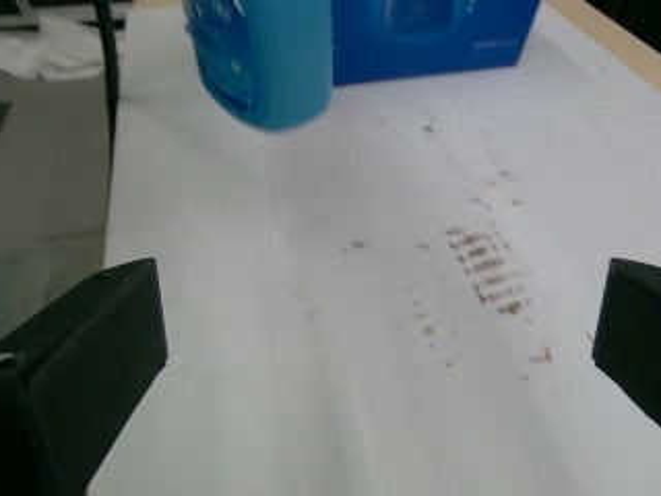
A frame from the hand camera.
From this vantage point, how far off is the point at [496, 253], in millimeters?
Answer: 298 mm
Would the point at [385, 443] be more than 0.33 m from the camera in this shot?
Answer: no
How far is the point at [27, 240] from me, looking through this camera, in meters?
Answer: 1.190 m
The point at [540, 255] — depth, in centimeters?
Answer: 29.6 cm
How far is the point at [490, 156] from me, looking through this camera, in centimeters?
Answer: 36.1 cm
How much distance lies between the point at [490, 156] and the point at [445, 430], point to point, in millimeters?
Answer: 227 mm
